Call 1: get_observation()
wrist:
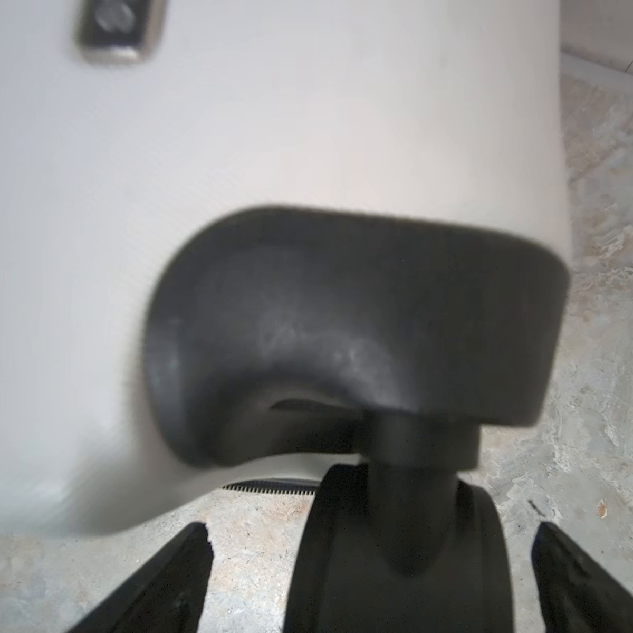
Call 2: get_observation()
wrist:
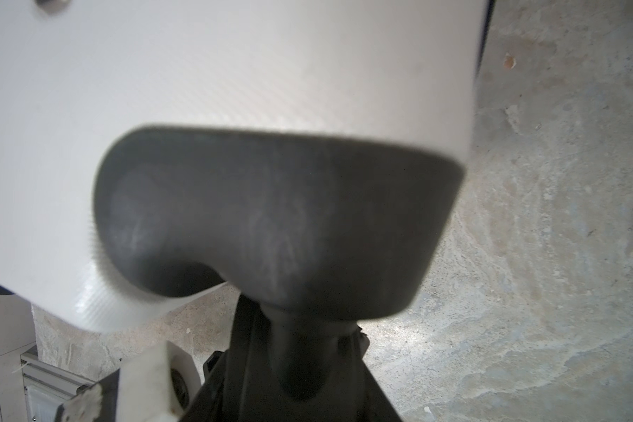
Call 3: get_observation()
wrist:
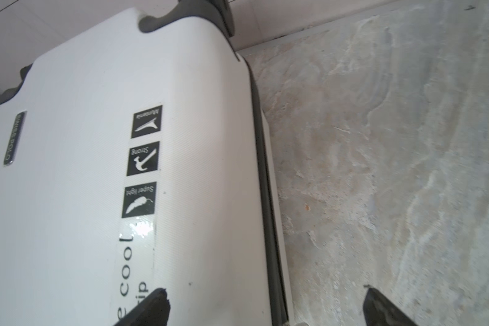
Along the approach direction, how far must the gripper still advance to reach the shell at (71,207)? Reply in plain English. Only counting the approach direction, the shell at (71,207) is forward of the fingertip plane by 77 mm.
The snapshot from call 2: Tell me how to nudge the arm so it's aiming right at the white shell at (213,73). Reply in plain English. Along its own axes, the gripper should go toward the white shell at (213,73) by 13 mm left and 92 mm up.
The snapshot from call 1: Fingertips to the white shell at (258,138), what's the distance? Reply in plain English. Distance from the claw tips to the white shell at (258,138) is estimated at 91 mm.
